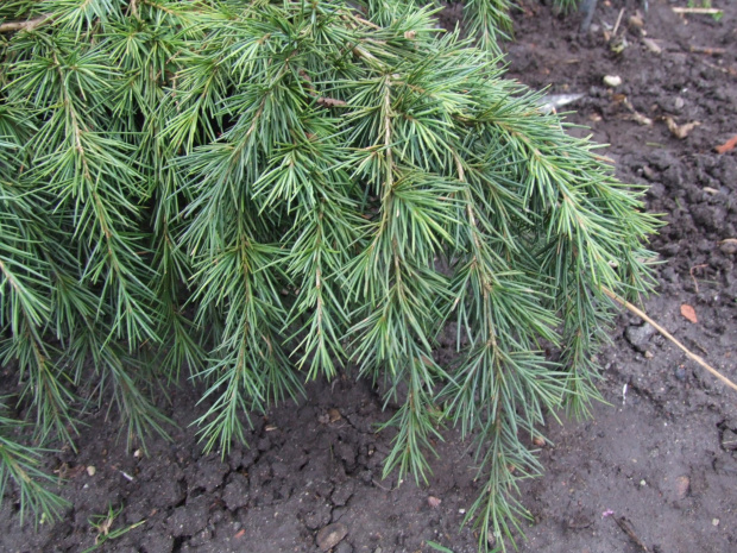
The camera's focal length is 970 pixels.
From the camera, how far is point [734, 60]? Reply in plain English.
The photo places point [734, 60] at a depth of 113.2 cm.
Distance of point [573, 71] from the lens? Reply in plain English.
Along the camera's viewing axis, point [573, 71] is 114.8 cm out.
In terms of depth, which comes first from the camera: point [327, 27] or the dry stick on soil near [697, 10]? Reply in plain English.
Of the two, point [327, 27] and the dry stick on soil near [697, 10], the one nearest the camera is point [327, 27].
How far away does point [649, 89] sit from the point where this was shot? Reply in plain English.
Measured from the camera, point [649, 89] is 110.8 cm away.
